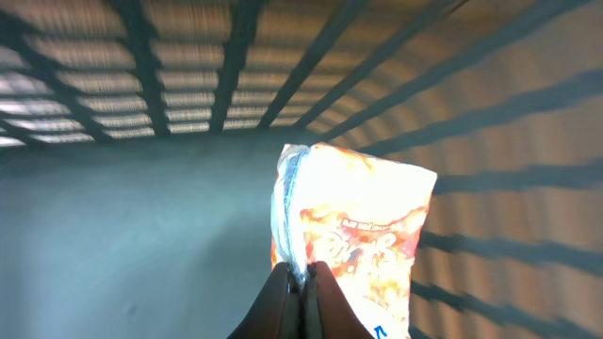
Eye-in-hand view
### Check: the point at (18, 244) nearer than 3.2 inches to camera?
No.

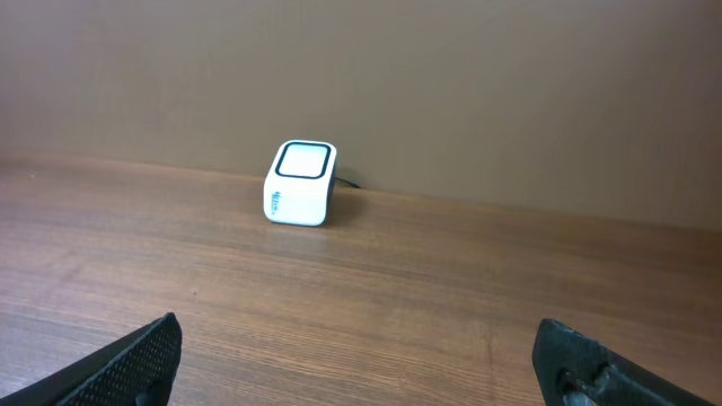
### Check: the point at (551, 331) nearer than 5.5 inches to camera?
Yes.

